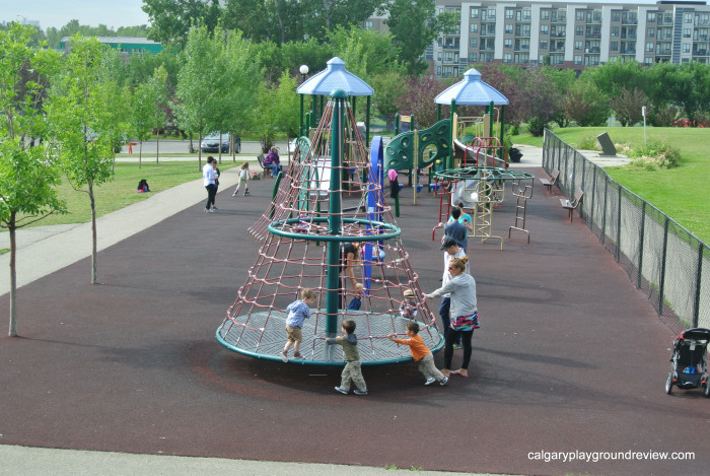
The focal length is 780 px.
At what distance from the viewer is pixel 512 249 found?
19.9 meters

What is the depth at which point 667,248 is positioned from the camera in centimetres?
1421

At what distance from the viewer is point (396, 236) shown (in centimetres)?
1134

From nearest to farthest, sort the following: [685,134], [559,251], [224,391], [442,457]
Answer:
[442,457], [224,391], [559,251], [685,134]

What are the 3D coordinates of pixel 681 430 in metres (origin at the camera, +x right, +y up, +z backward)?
(3.60, -2.12, -8.62)

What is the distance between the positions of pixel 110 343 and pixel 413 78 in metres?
62.3

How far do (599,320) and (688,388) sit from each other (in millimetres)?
3518

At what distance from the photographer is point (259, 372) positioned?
34.6 feet

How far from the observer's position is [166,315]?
13.2 m

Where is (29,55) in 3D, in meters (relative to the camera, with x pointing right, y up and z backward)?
(-5.12, 2.88, -12.32)

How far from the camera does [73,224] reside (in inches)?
887

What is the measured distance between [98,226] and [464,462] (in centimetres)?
1686

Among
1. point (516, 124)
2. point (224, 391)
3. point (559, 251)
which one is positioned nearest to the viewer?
point (224, 391)

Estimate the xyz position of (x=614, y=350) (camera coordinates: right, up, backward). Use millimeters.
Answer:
(3834, -1666, -11562)

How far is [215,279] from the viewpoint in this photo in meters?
15.9

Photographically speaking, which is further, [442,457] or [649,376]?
[649,376]

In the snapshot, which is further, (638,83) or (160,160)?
(638,83)

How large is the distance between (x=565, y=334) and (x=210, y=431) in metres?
6.30

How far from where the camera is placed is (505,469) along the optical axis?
764 cm

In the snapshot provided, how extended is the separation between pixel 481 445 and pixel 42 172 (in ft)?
25.3

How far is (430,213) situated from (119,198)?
37.7 feet

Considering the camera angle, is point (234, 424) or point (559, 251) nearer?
point (234, 424)

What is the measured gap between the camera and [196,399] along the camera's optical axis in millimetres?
9398
